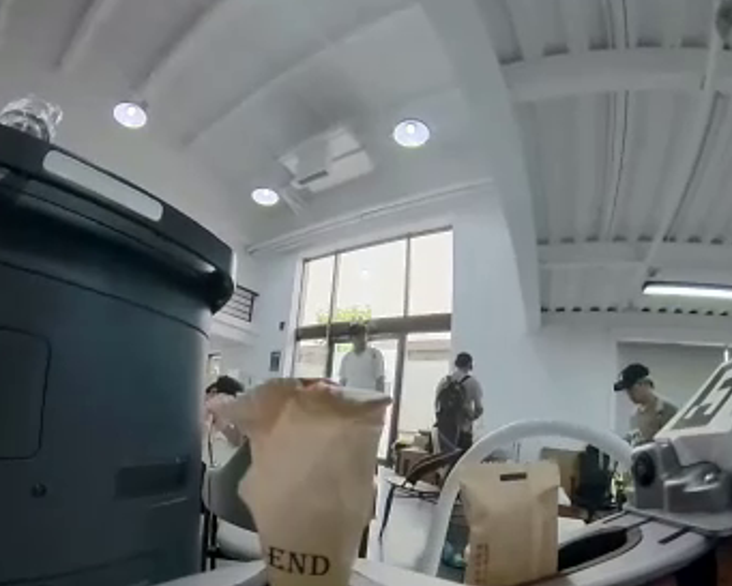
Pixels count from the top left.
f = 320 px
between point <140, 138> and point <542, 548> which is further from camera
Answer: point <140, 138>
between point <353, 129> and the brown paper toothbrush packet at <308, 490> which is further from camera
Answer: point <353, 129>
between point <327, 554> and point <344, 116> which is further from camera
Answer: point <344, 116>
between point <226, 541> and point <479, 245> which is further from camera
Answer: point <479, 245>
